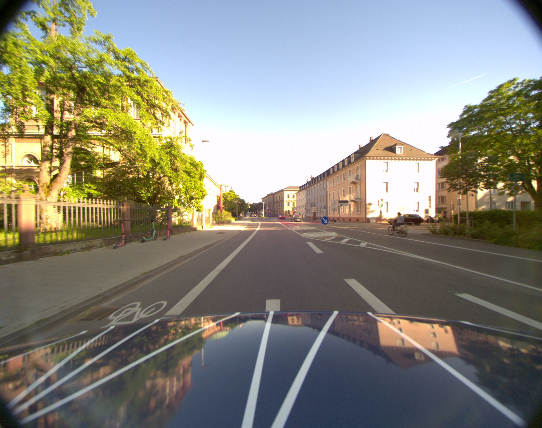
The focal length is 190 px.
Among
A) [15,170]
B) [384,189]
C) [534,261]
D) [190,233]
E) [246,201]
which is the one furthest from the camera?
[246,201]

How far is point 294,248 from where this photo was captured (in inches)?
364

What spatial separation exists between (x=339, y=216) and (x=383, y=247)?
36139mm

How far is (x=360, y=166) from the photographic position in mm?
34342

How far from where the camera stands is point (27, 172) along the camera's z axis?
1941 centimetres

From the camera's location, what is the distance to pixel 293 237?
43.2ft

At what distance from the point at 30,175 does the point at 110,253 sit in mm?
22228

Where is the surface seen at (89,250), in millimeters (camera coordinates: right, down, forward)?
(-7305, 1352, 7605)

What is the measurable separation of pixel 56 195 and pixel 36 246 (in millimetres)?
5435

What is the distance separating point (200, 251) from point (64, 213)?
488 centimetres

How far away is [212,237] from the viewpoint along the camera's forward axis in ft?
45.5

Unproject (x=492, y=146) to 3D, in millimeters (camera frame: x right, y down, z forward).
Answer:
(19867, -6244, 17164)

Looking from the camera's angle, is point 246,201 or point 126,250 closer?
point 126,250

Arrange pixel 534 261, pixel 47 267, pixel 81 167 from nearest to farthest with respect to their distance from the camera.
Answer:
pixel 47 267, pixel 534 261, pixel 81 167

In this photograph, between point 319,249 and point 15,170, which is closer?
point 319,249

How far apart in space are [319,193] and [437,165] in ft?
90.2

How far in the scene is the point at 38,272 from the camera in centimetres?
521

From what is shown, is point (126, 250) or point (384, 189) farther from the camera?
point (384, 189)

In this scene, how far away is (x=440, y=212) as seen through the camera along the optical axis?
3848 centimetres

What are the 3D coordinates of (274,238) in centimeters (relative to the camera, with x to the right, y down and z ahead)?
(14, 154, 1320)

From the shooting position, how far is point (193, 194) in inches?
700

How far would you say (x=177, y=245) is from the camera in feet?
33.0

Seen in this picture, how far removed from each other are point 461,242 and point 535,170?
38.4 ft
